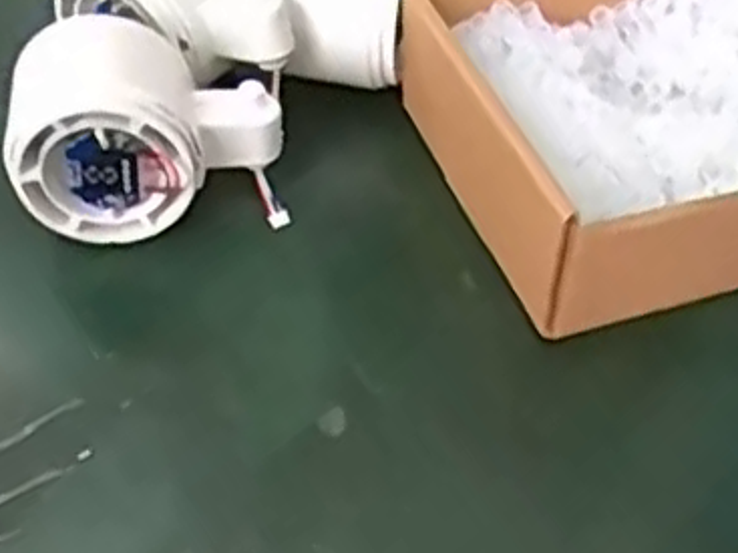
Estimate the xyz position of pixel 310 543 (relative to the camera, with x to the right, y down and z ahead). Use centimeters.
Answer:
(-1.6, 7.2, 30.4)

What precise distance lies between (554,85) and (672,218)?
0.269 feet

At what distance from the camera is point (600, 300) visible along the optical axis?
358mm

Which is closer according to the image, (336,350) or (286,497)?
(286,497)

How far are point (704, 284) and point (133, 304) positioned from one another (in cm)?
18.6

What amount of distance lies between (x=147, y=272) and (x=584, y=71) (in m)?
0.168

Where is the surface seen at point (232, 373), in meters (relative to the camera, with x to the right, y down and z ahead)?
(-0.041, 0.030, 0.350)

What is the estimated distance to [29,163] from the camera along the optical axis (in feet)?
1.198

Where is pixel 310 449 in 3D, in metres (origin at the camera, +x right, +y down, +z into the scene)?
(-0.017, 0.050, 0.330)

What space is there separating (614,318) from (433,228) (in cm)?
7.1

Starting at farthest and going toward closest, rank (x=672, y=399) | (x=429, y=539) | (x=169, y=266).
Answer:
1. (x=169, y=266)
2. (x=672, y=399)
3. (x=429, y=539)

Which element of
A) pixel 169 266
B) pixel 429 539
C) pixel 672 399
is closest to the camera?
pixel 429 539

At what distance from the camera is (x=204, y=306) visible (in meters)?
0.373

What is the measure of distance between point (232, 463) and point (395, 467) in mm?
46

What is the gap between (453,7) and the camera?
1.375 feet

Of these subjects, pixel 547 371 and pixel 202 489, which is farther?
pixel 547 371

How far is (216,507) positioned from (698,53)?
256mm

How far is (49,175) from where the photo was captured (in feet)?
1.211

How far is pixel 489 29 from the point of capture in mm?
417

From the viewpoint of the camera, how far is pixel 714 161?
1.270ft

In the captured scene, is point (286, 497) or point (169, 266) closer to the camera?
point (286, 497)

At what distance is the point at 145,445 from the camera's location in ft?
1.088

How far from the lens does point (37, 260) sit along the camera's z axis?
387 millimetres
